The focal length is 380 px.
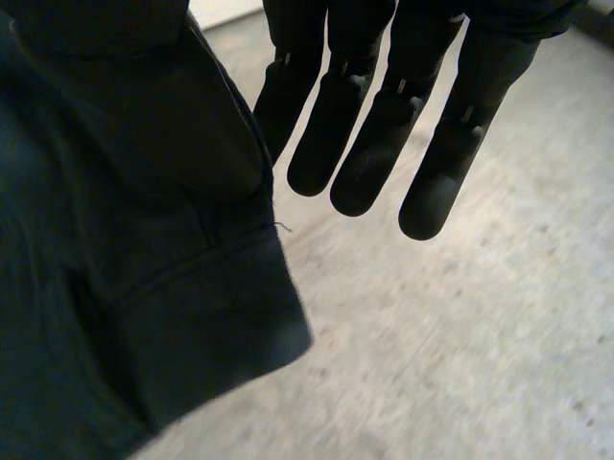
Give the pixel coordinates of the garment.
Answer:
(125, 287)

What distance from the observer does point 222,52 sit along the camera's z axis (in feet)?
2.909
